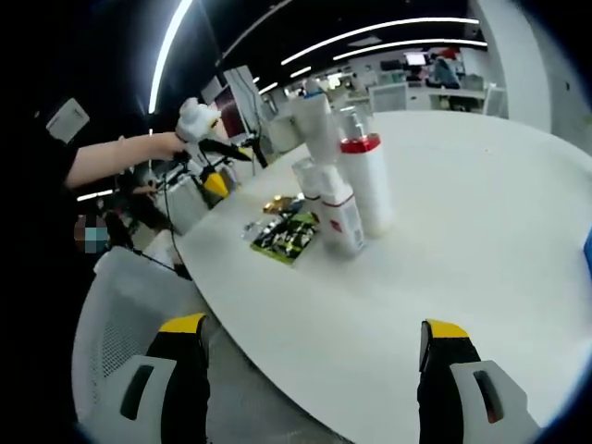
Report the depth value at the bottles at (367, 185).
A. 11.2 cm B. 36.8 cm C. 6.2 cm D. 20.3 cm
D
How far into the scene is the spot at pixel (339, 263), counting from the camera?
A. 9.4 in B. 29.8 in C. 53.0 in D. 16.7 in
A
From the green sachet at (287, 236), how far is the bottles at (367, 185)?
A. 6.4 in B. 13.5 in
A
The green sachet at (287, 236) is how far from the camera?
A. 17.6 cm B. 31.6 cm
B
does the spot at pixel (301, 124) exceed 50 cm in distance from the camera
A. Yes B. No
B
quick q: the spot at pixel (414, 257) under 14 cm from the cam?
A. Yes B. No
B
